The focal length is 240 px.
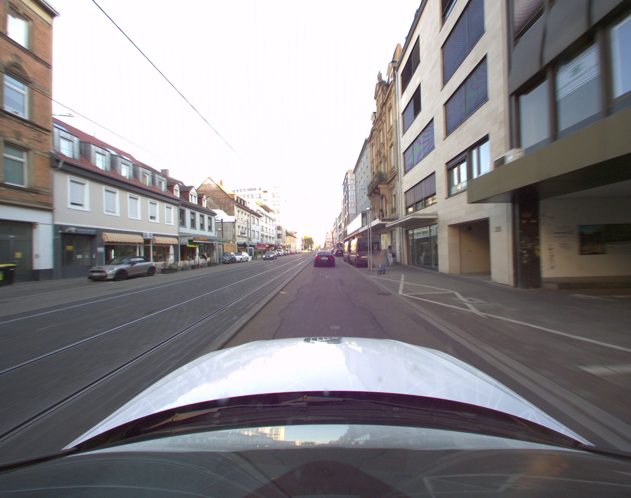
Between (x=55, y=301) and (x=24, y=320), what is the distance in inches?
164

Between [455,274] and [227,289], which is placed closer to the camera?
[227,289]

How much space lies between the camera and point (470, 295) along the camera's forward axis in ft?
24.6

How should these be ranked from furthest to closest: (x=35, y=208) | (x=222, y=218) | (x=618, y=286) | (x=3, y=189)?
1. (x=222, y=218)
2. (x=35, y=208)
3. (x=3, y=189)
4. (x=618, y=286)

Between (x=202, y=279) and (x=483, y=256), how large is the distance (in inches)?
604

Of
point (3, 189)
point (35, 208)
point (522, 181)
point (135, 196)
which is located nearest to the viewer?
point (522, 181)

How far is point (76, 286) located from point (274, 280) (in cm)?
1072

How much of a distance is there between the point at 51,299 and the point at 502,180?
16040mm

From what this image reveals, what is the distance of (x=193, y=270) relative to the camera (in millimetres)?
21729

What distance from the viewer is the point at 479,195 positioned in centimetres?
766

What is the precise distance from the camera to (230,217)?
44.4 metres

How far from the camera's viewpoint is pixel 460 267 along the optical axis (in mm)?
12694

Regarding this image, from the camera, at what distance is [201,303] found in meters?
6.66

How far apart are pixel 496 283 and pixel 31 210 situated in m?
23.7

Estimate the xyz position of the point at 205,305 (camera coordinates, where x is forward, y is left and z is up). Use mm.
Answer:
(6449, 3135, -1555)

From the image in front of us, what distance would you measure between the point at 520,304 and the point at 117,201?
25621mm

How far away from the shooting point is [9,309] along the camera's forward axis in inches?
288

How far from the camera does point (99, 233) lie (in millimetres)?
17381

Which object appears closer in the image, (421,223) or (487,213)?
(487,213)

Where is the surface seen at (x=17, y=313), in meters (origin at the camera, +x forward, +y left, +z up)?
(6.62, 8.49, -1.83)

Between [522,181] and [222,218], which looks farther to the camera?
[222,218]

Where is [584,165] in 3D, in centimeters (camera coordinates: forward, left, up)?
(460, -516, 158)

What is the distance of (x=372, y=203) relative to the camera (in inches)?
1118
